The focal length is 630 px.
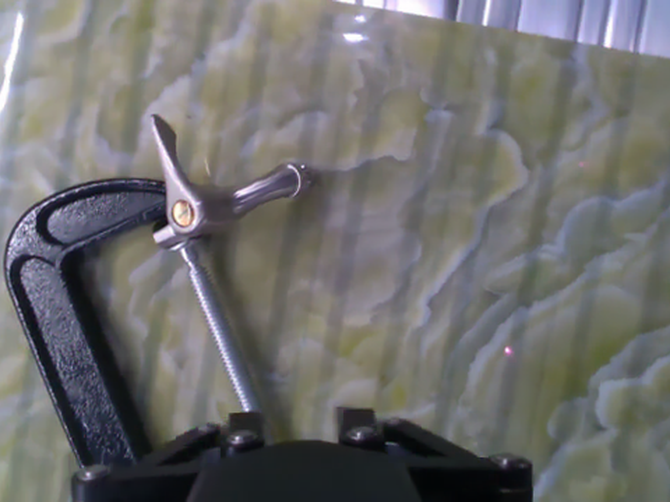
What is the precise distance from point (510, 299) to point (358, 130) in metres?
0.15

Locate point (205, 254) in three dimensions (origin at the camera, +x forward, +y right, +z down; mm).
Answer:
(425, -88, 2)

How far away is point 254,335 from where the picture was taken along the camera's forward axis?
16.80 inches

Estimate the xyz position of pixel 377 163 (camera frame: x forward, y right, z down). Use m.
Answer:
(0.422, 0.028, -0.058)

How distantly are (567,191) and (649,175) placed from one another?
2.11 inches

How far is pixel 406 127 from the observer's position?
421mm

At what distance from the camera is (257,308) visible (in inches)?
16.78

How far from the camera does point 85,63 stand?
421mm

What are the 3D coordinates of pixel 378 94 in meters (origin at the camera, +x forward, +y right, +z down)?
(0.421, 0.029, -0.105)

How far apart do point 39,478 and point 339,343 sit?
22.8 cm

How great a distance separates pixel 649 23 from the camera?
0.42 meters

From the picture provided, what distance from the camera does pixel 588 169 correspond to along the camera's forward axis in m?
0.42

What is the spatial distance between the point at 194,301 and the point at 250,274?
4.3cm

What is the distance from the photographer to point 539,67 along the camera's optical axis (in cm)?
41.9

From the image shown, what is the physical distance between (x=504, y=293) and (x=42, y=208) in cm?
31.0

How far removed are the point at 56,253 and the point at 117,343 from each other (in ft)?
0.24

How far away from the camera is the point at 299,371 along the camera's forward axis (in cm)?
42.7

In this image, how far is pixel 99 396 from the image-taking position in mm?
411
